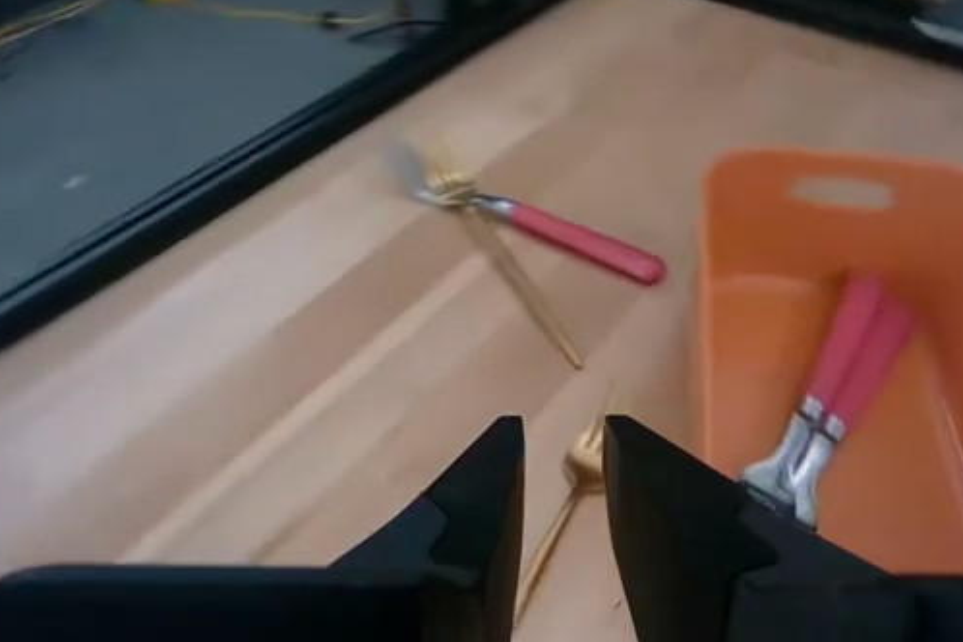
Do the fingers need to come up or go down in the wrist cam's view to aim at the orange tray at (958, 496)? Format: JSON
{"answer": "down"}
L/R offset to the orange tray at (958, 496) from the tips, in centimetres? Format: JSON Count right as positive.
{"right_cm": 17.9}
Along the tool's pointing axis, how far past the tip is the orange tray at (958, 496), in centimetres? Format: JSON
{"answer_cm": 12.3}
